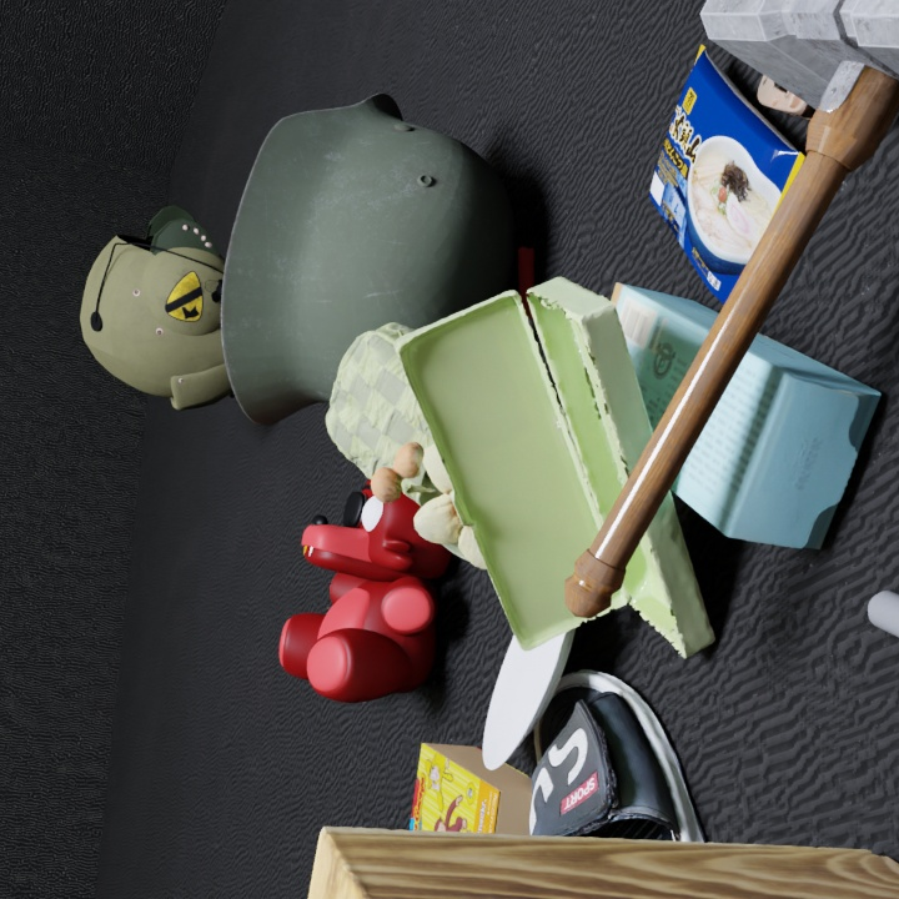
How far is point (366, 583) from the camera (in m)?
0.82
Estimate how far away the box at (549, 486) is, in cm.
54.4
